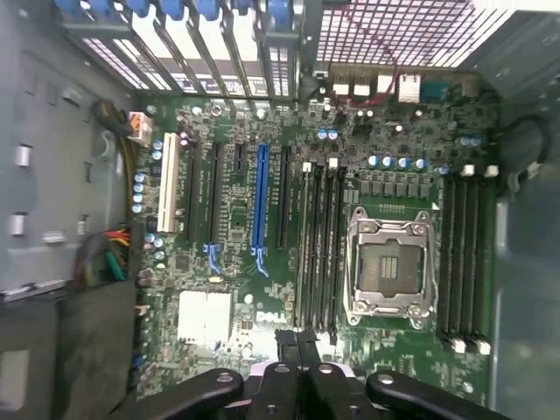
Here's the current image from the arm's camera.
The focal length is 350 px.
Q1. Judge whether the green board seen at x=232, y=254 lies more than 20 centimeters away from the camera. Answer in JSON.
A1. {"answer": true}

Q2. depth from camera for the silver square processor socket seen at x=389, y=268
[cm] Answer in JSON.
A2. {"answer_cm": 29.9}

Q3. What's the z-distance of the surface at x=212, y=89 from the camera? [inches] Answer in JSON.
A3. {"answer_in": 11.6}

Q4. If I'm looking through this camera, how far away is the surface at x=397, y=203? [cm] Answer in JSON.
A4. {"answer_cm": 30.3}

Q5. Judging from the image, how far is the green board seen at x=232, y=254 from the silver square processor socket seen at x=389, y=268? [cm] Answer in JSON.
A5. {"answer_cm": 13.8}

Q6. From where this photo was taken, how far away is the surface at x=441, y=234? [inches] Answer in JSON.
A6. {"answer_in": 11.8}

